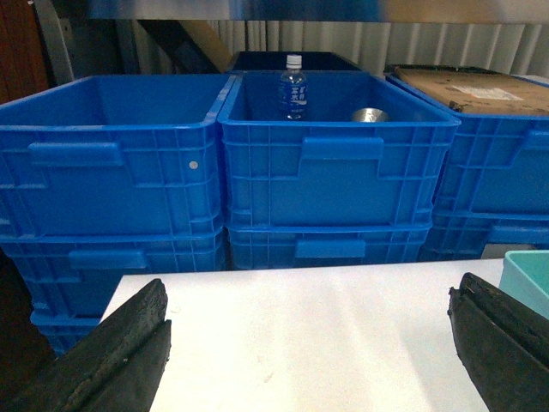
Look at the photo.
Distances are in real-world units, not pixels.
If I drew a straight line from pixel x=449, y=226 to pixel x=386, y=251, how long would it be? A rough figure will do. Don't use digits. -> One hundred twenty millimetres.
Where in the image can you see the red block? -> No red block in this image.
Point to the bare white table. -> x=300, y=327
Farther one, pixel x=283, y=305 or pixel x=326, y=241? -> Pixel x=326, y=241.
